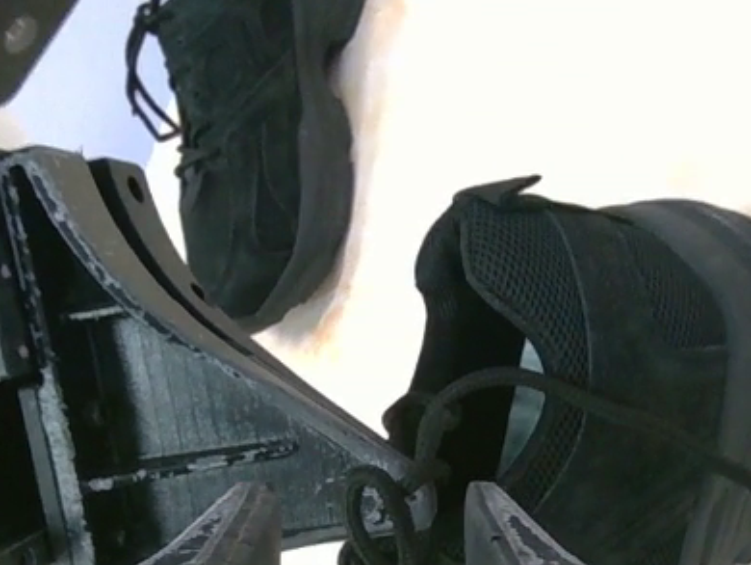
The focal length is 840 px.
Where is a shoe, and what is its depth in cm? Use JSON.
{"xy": [255, 22], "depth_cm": 44.3}
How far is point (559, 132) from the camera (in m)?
0.347
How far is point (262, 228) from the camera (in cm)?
43.1
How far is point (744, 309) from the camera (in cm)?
21.3
